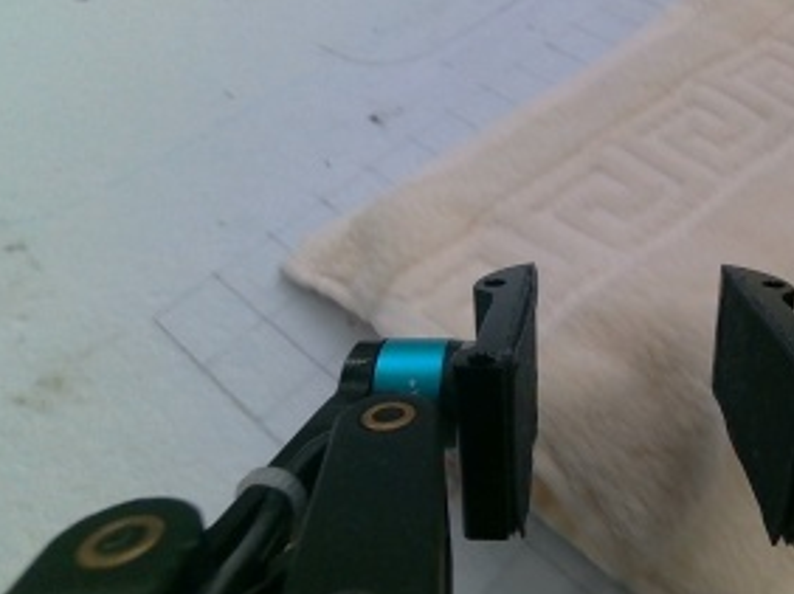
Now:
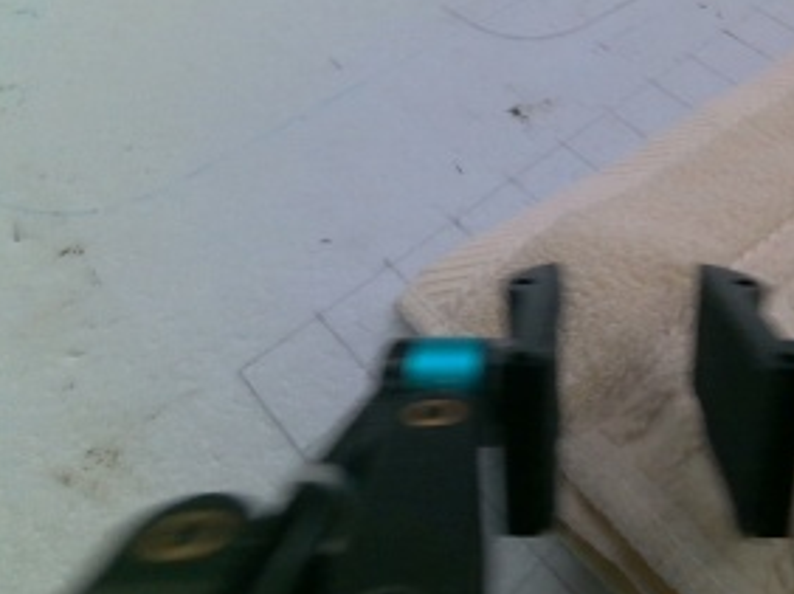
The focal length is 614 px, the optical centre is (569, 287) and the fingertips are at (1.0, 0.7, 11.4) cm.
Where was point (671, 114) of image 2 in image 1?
[499, 109]
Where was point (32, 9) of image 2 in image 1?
out of view
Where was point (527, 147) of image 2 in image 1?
[382, 144]
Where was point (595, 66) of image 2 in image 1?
[440, 79]
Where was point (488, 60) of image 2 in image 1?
[353, 81]
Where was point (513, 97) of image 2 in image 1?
[373, 107]
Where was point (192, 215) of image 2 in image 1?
[113, 213]
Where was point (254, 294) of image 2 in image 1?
[165, 264]
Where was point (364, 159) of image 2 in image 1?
[252, 162]
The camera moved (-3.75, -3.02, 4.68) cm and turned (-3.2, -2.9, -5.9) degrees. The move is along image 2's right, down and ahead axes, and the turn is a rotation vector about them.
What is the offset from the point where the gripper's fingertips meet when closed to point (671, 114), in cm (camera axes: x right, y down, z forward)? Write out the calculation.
In image 1: (499, 109)
Lens distortion: small
With the camera's turn undone = (499, 109) rotated by (3.2, 2.9, 5.9) degrees = (550, 67)
Parallax in x = 550 - 671 = -121 px
Pixels from centre = 550 - 569 = -19 px
Depth = (focal length * move right - pixels from centre * move ahead) / parallax = (614 * (-3.75) - (-19) * 4.68) / (-121) = (-2302.5 - (-88.92)) / (-121) = -2213.58 / (-121) = 18.3 cm
Right of the camera = (x - centre x) * depth / focal length = (671 - 569) * 18.3 / 614 = 3.0 cm
Down from the camera = (y - centre y) * depth / focal length = (114 - 287) * 18.3 / 614 = -5.2 cm
From the fingertips = (right, down, depth) - fingertips = (3.0, -5.2, 18.3) - (1.0, 0.7, 11.4) = (2.0, -5.9, 6.9) cm
Would closing now pinch that exact spot? no
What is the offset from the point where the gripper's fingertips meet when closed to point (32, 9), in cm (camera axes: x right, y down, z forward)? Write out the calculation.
In image 1: out of view, so can't triangulate
Depth by eye ≈ 18.6 cm
Right of the camera ≈ -16.4 cm
Down from the camera ≈ -8.5 cm
From the fingertips = (right, down, depth) - fingertips = (-16.4, -8.5, 18.6) - (1.0, 0.7, 11.4) = (-17.4, -9.2, 7.2) cm
Would closing now pinch that exact spot? no
